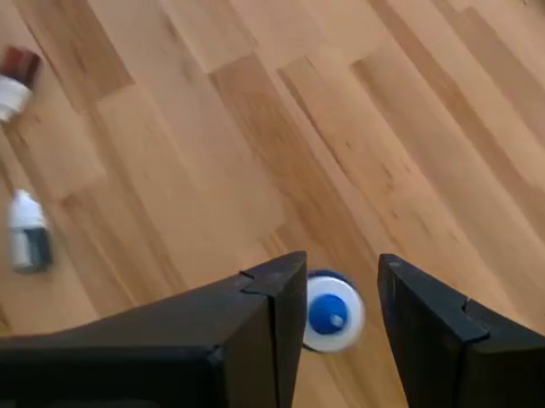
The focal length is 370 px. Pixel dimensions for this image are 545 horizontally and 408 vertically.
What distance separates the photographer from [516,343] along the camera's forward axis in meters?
0.05

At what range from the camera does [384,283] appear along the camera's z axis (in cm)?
9.5

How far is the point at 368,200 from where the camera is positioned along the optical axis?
234 mm

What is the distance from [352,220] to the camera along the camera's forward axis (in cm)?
23.2

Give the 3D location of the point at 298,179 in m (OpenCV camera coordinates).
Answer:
(0.017, -0.016, 0.239)

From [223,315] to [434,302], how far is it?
1.63 inches

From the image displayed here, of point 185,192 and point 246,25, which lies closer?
point 185,192

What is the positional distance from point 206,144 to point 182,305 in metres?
0.19

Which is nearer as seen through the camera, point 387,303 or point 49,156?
point 387,303

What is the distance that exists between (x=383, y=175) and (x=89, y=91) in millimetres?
203

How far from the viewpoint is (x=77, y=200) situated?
24.3cm

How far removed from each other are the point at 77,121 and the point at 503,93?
0.957 ft

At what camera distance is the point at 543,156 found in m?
0.23

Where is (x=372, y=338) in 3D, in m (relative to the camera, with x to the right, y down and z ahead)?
(0.061, 0.081, 0.217)

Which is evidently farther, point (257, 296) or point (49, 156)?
point (49, 156)

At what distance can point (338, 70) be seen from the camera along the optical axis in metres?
0.25

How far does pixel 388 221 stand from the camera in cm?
23.1

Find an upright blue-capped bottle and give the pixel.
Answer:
[334,314]
